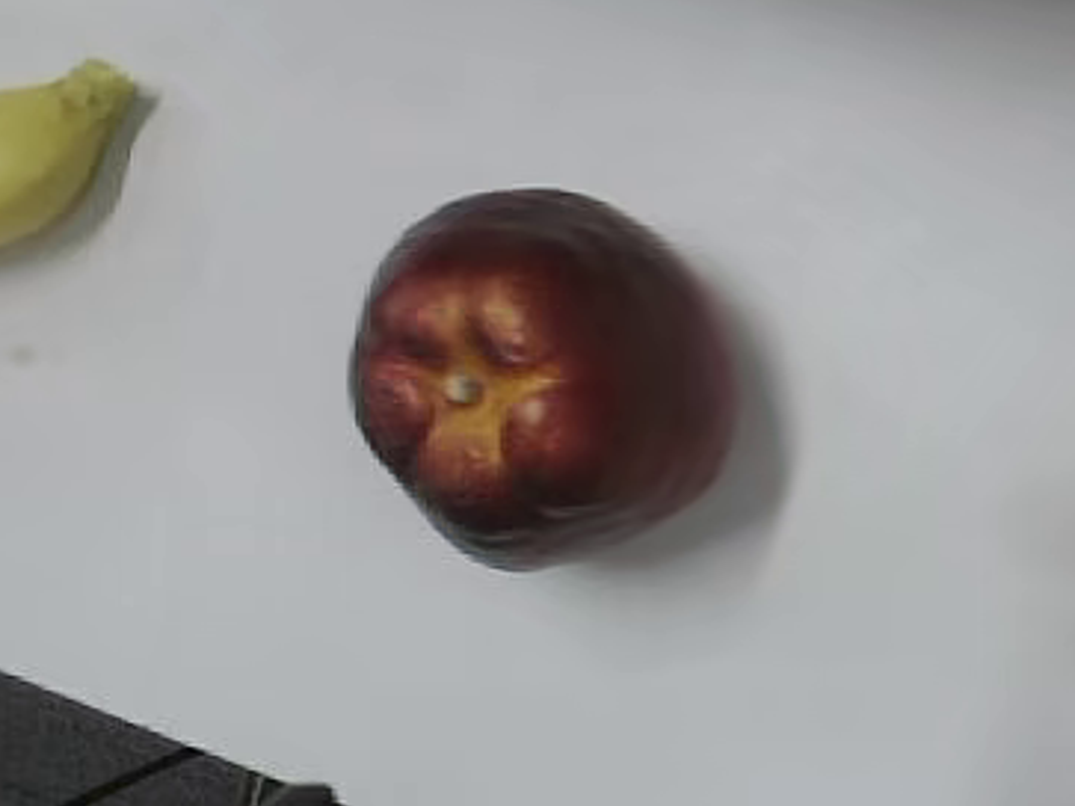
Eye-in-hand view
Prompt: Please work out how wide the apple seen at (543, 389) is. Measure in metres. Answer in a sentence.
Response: Measured across, the apple seen at (543, 389) comes to 0.068 metres.

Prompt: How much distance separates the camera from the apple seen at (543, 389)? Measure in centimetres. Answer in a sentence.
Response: Relative to the camera, the apple seen at (543, 389) sits at a depth of 24.6 centimetres.

